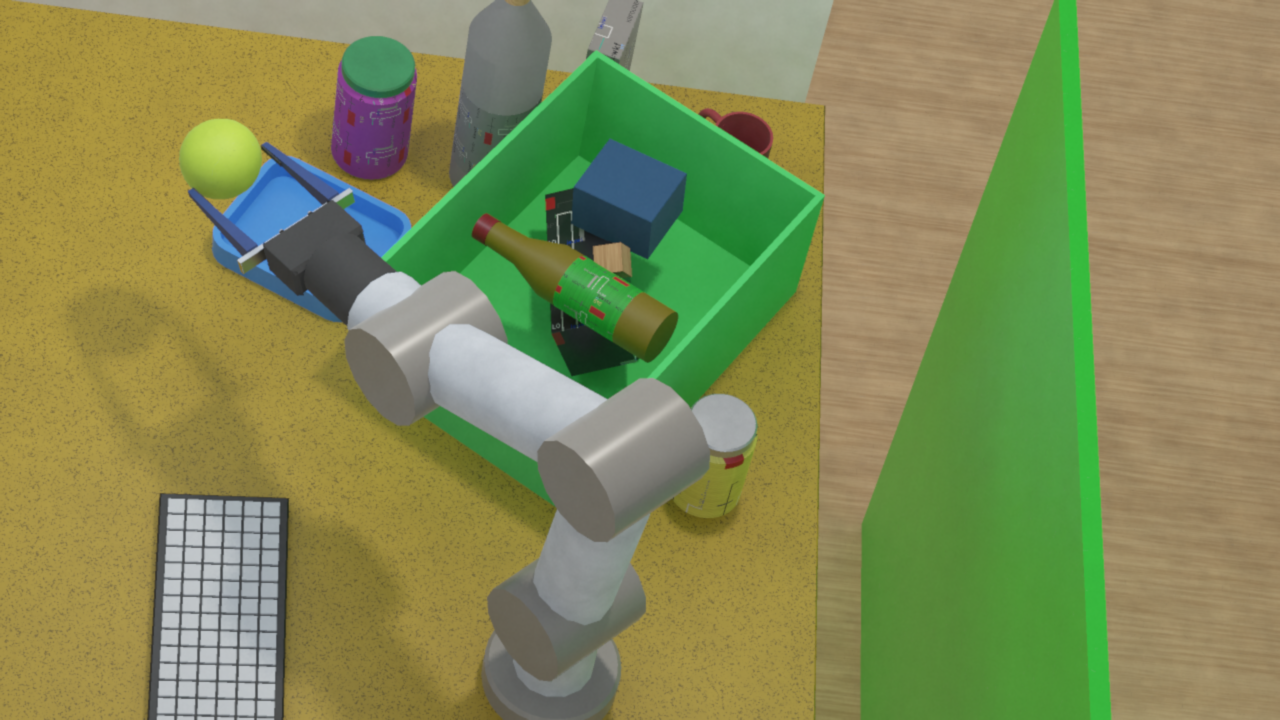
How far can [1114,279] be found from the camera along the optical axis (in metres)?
4.557

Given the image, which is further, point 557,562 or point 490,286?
point 490,286

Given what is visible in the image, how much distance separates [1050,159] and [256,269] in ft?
2.820

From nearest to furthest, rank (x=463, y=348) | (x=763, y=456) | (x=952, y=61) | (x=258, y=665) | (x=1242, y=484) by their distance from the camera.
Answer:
1. (x=463, y=348)
2. (x=258, y=665)
3. (x=763, y=456)
4. (x=1242, y=484)
5. (x=952, y=61)

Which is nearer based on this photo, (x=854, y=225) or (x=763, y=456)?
(x=763, y=456)

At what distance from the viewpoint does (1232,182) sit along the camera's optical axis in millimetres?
4703

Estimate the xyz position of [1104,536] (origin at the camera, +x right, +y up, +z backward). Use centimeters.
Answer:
(65.3, -24.8, -428.2)

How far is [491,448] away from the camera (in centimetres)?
314.0

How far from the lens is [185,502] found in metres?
3.063

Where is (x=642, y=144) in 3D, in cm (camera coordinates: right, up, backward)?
(0.3, 23.5, -332.9)

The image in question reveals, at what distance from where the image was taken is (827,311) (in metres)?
4.446

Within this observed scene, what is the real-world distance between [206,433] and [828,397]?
1.418 meters

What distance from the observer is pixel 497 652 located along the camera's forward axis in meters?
2.988

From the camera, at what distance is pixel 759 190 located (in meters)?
3.258

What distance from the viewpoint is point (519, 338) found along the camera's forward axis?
3.253 meters

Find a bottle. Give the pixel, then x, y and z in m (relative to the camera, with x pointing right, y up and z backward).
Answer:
(584, 289), at (-0.056, 0.072, -3.097)

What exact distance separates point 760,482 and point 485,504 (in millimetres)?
293

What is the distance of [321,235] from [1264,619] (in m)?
1.839
